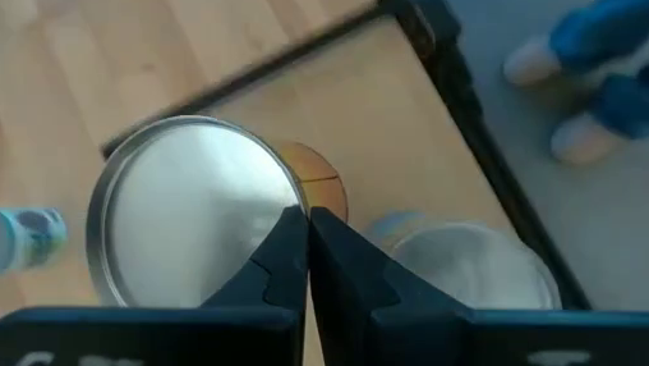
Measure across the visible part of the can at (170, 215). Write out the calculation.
Actual size: about 6.7 cm
Edge pixels: (96, 285), (256, 136)
Apparent size = sqrt((256 - 96)^2 + (285 - 136)^2) = 219 px
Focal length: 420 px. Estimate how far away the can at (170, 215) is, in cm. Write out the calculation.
Depth = focal length * actual size / apparent size = 420 * 6.7 / 219 = 12.8 cm
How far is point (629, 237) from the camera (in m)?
1.033
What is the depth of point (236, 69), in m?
0.434
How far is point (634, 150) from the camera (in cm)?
104.9
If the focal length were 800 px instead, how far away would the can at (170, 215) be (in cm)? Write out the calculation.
Depth = focal length * actual size / apparent size = 800 * 6.7 / 219 = 24.5 cm
